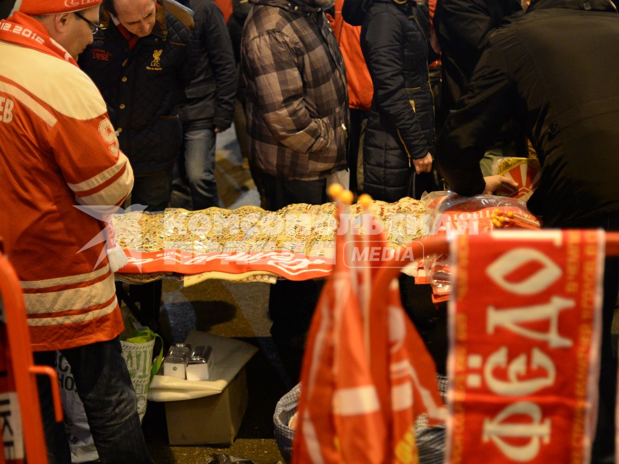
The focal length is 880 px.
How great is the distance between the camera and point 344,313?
70.0 inches

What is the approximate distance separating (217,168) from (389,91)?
416cm

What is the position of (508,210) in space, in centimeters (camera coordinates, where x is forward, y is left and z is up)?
(362, -81, 9)

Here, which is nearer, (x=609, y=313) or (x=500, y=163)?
(x=609, y=313)

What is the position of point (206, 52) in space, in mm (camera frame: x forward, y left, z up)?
(5579, 654, 1139)

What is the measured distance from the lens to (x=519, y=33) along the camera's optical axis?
2965 mm

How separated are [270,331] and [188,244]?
1212 mm

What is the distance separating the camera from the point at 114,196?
2.89 metres

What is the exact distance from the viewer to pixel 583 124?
2.77m

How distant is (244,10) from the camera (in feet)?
25.1

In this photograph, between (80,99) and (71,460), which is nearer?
(80,99)

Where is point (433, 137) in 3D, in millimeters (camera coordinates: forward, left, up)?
(5423, -758, 582)

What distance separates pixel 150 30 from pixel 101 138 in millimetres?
1947

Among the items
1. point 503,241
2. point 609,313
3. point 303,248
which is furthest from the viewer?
point 303,248

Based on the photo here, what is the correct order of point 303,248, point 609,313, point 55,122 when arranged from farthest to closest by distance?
point 303,248, point 609,313, point 55,122

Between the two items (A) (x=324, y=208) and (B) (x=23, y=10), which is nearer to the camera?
(B) (x=23, y=10)

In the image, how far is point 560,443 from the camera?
1781mm

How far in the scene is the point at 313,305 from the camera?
477 cm

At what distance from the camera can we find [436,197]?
162 inches

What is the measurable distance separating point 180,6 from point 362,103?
53.1 inches

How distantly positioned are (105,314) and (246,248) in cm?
104

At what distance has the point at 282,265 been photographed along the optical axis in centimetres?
371

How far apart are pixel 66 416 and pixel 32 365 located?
1830 mm
